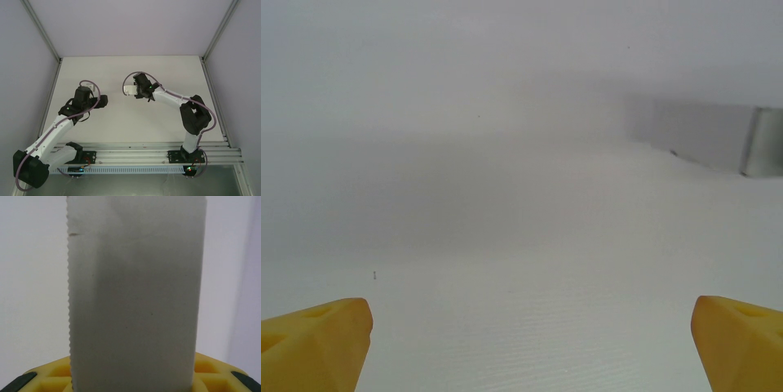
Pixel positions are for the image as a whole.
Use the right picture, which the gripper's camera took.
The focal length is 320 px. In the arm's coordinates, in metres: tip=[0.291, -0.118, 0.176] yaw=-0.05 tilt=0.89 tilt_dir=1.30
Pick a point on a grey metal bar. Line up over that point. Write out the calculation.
Grey metal bar: pixel (717, 139)
Where the gripper would land: (469, 325)
Offset right in the image ≈ 0.265 m
Offset up in the image ≈ 0.196 m
Image right, in the arm's axes = (cos(yaw), sin(yaw)) = (cos(-0.05), sin(-0.05)) = (0.999, -0.050)
Image up, in the arm's axes = (-sin(yaw), cos(yaw)) = (0.050, 0.999)
Move = offset right × image right + offset up × image up = 0.265 × (0.999, -0.050) + 0.196 × (0.050, 0.999) = (0.275, 0.183) m
Target = tip + move = (0.291, -0.118) + (0.275, 0.183) = (0.566, 0.065) m
Length of the move = √(0.275² + 0.183²) = 0.330 m
Lined up to begin with (within 0.02 m)? 0.330 ≥ 0.02, so no
